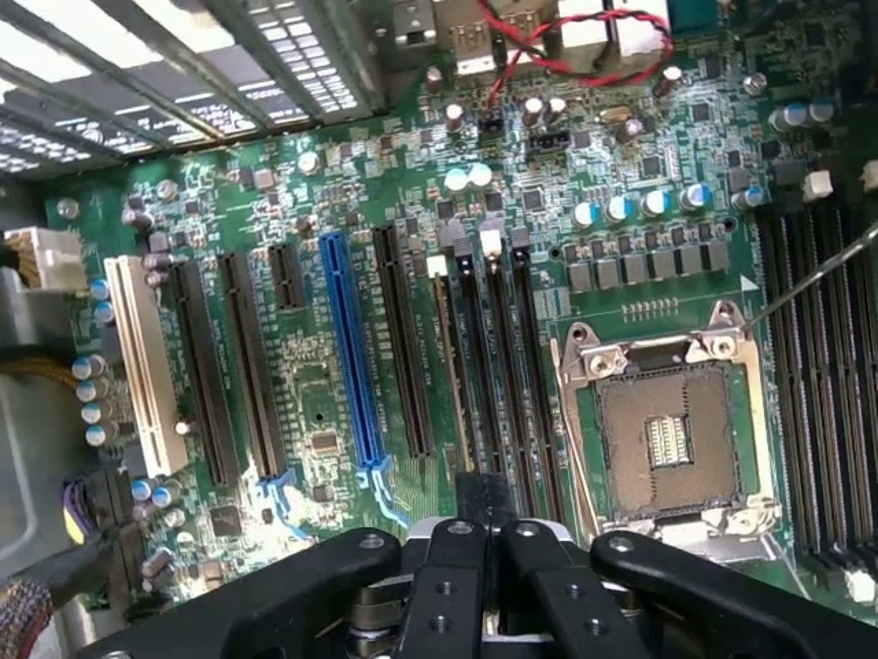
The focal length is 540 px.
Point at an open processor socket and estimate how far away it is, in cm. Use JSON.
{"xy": [674, 441], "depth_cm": 20.9}
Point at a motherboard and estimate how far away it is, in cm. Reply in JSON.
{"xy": [316, 412], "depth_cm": 21.7}
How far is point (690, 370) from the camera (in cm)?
20.6
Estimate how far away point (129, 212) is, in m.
0.202
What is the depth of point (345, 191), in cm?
20.9
